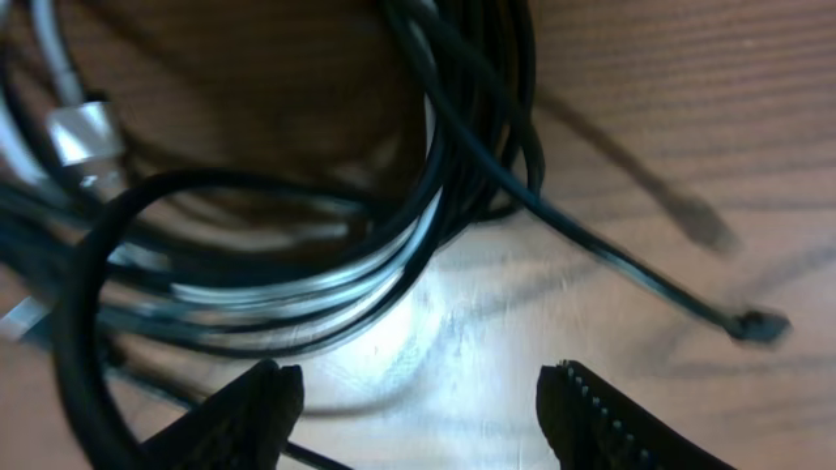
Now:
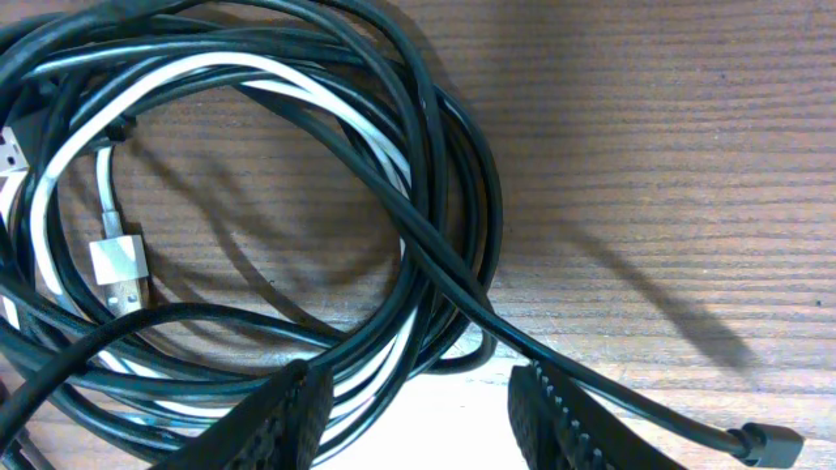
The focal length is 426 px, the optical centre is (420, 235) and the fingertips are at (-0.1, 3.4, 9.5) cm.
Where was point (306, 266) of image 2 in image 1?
[304, 135]
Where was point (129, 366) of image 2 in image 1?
[127, 255]
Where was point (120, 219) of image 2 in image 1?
[80, 82]
